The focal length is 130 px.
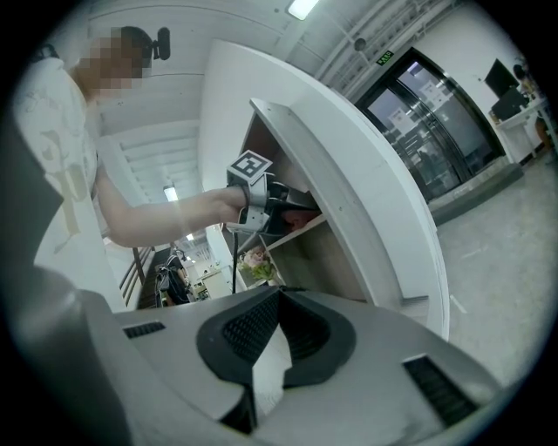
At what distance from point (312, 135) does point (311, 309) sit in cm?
35.3

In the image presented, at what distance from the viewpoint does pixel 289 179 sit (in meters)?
0.423

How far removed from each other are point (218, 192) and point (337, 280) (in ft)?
1.376

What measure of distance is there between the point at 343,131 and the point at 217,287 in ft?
6.776

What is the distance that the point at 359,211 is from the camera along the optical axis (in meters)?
0.242

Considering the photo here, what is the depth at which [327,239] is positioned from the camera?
0.380 meters

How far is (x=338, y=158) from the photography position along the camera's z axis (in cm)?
27.9

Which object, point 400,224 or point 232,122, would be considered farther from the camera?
point 232,122

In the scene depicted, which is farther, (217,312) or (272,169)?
(272,169)

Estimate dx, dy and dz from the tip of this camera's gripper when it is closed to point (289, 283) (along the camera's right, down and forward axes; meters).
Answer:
(0.037, 0.149, 0.285)

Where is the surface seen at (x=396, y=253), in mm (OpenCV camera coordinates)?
(256, 75, 228)

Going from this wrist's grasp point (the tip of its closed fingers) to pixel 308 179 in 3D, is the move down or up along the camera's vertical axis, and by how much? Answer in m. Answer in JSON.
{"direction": "up", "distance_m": 0.118}

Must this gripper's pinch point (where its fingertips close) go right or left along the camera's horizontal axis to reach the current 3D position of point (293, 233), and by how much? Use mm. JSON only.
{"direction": "right", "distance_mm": 36}

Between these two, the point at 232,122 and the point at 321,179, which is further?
the point at 232,122

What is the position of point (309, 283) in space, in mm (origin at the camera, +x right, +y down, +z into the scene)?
(102, 222, 425)

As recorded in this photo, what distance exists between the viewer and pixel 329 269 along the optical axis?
404 millimetres

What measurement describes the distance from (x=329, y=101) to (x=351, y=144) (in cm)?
12.4

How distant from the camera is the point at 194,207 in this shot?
8.27 inches

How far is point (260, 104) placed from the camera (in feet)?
0.825

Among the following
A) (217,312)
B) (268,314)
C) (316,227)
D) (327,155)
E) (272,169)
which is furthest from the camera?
(272,169)

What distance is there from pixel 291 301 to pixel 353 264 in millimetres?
142

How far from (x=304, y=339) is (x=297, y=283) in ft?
1.191

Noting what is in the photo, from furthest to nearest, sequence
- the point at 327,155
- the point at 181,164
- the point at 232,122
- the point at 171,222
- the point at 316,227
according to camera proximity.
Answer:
the point at 181,164
the point at 232,122
the point at 316,227
the point at 327,155
the point at 171,222

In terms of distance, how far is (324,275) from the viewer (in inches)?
16.75

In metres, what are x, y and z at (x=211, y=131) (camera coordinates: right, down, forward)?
(-0.621, -0.803, 0.988)

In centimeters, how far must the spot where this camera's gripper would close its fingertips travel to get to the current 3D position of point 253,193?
14.7

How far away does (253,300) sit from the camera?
3.09 inches
